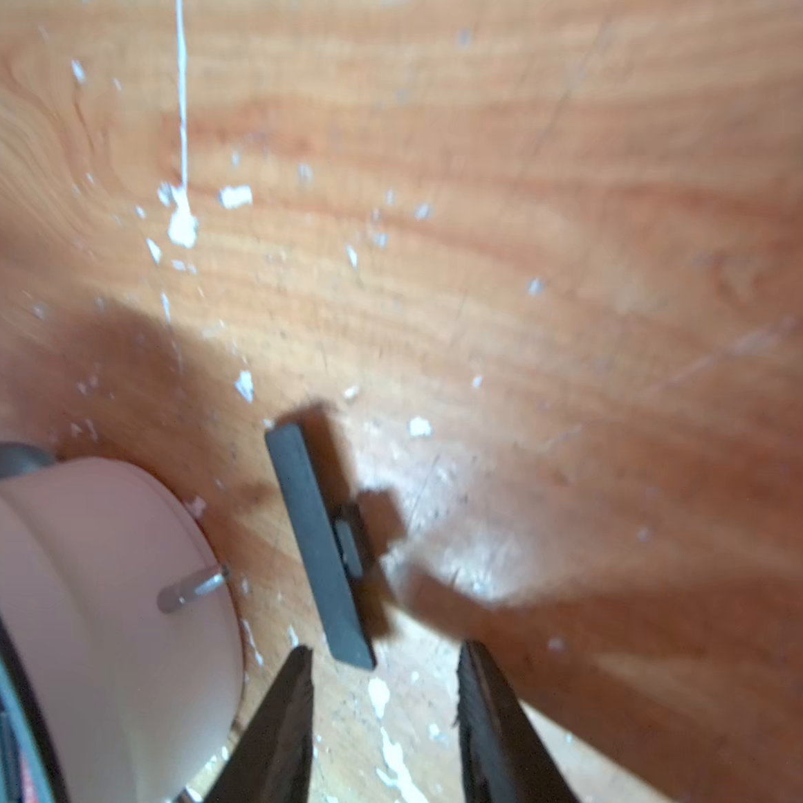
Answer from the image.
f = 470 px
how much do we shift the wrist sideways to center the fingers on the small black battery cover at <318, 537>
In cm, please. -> 1.7 left
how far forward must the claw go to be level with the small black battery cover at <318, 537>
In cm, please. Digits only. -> 2.2
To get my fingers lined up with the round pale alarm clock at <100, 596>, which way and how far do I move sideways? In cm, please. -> 6.9 left
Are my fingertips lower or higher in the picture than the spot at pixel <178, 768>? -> higher
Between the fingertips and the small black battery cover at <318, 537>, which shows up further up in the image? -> the small black battery cover at <318, 537>
